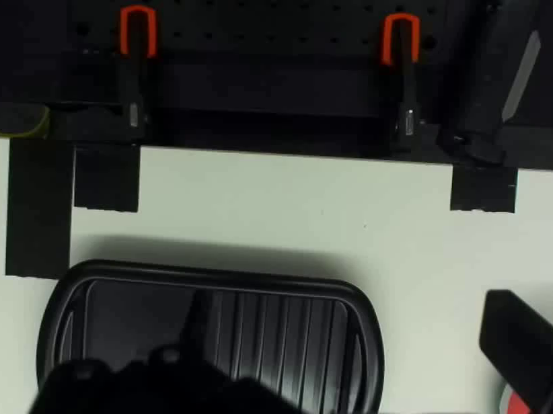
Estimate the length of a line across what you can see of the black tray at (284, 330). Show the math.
Physical size ≈ 25.2 cm
Edge pixels: (44, 314), (382, 357)
Size in pixels = sqrt((382 - 44)^2 + (357 - 314)^2) = 341 px
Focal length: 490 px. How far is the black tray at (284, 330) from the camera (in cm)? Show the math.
Distance = focal length * physical size / size in pixels = 490 * 25.2 / 341 = 36.2 cm
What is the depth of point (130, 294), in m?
0.39
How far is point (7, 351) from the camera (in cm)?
39.5
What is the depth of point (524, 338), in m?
0.13
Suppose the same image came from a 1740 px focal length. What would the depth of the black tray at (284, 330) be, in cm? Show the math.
Distance = focal length * physical size / size in pixels = 1740 * 25.2 / 341 = 128.6 cm
